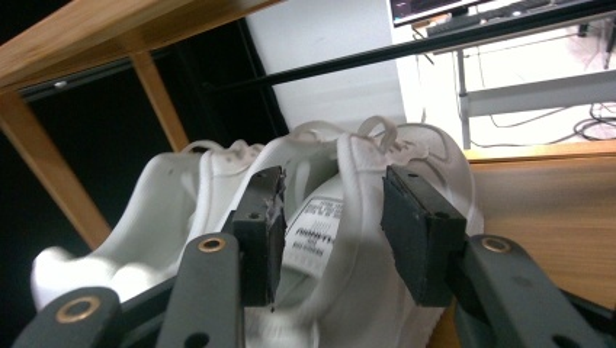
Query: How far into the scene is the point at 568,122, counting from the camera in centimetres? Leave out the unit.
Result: 178
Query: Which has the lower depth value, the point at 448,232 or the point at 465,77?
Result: point at 448,232
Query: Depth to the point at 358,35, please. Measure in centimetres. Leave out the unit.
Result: 158
